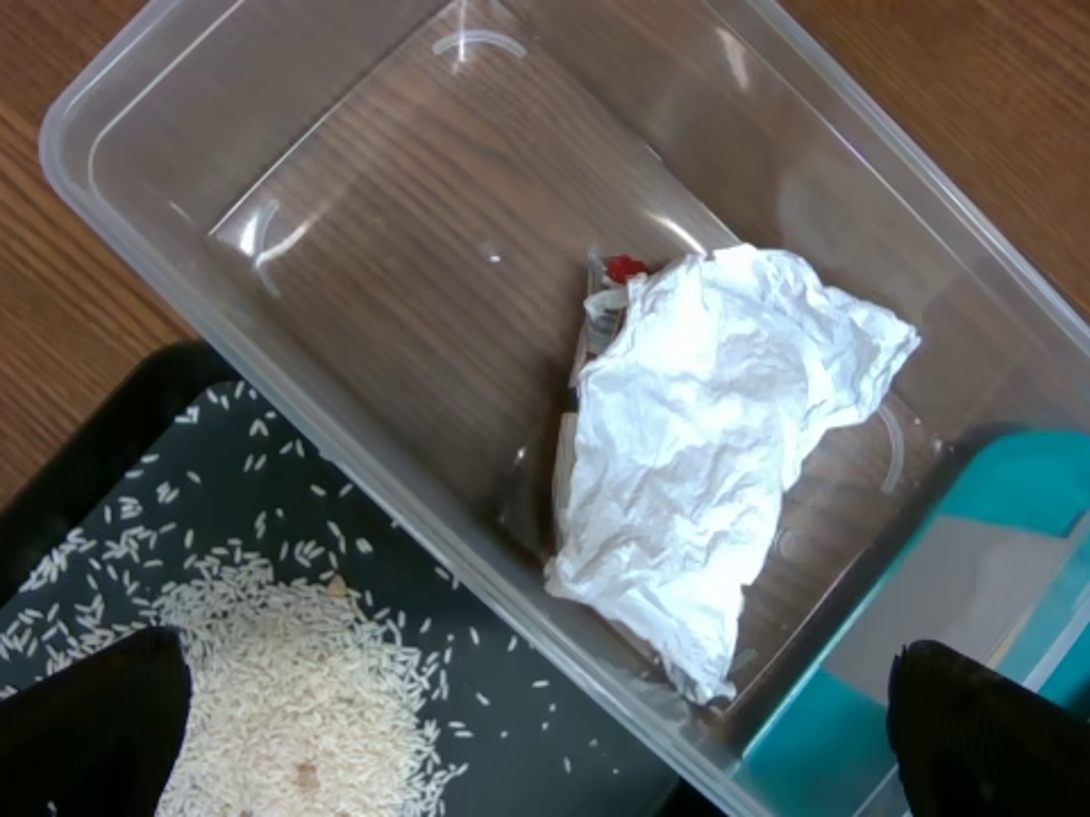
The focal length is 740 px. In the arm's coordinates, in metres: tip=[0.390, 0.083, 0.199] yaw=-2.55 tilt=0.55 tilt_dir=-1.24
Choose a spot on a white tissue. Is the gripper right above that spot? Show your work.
White tissue: at (750, 361)
Spot straight below the gripper: (473, 557)
Offset right in the image ≈ 0.105 m
Offset up in the image ≈ 0.065 m
Image right, in the arm's axes = (cos(yaw), sin(yaw)) = (cos(-2.55), sin(-2.55)) = (-0.830, -0.558)
Image up, in the arm's axes = (-sin(yaw), cos(yaw)) = (0.558, -0.830)
Move = offset right × image right + offset up × image up = 0.105 × (-0.830, -0.558) + 0.065 × (0.558, -0.830) = (-0.051, -0.113) m
Target = tip + move = (0.390, 0.083) + (-0.051, -0.113) = (0.339, -0.030) m
Distance to move = √((-0.051)² + (-0.113)²) = 0.124 m
Lined up (within 0.02 m)? 0.124 ≥ 0.02, so no
